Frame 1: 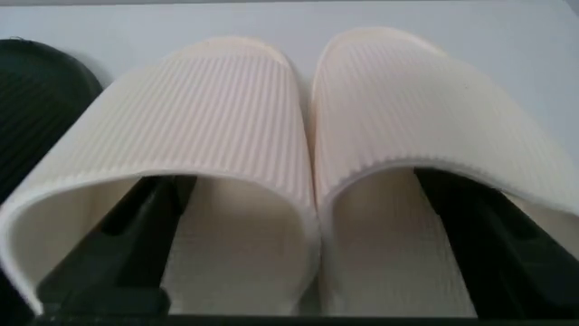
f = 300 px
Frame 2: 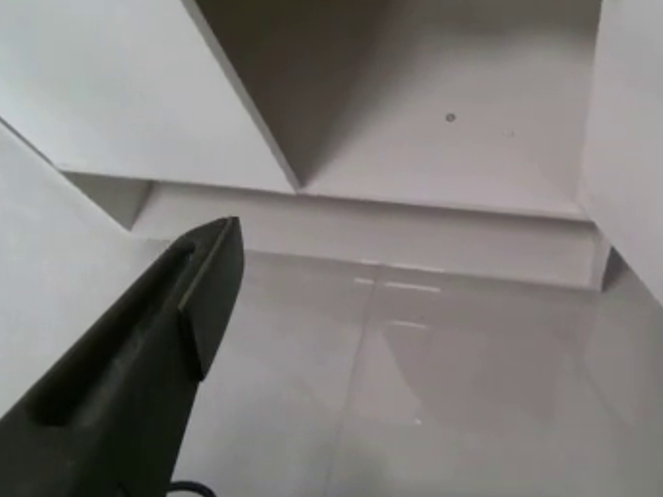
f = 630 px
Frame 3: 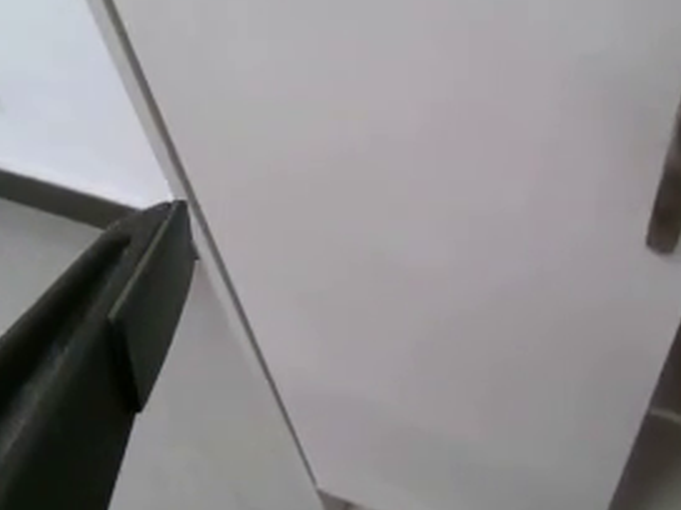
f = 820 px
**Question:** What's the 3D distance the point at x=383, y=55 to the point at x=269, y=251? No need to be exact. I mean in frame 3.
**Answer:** 17 centimetres

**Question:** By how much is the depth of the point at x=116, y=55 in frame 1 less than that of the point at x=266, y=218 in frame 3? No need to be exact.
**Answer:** 23 centimetres

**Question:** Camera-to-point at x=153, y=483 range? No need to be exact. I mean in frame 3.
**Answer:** 99 centimetres

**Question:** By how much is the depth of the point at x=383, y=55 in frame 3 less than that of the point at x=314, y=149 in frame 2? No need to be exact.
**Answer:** 28 centimetres

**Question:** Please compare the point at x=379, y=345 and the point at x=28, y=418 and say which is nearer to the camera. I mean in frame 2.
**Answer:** The point at x=28, y=418

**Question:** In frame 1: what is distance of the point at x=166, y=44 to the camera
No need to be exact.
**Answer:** 20 centimetres

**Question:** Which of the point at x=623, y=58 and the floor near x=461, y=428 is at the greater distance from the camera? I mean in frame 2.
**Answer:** The floor near x=461, y=428

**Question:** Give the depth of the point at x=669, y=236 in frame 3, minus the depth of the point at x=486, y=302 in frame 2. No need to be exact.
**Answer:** -33 centimetres

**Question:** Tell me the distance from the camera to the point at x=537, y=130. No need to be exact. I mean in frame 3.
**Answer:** 30 centimetres

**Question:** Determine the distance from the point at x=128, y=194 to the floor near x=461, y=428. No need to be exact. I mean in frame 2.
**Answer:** 45 centimetres

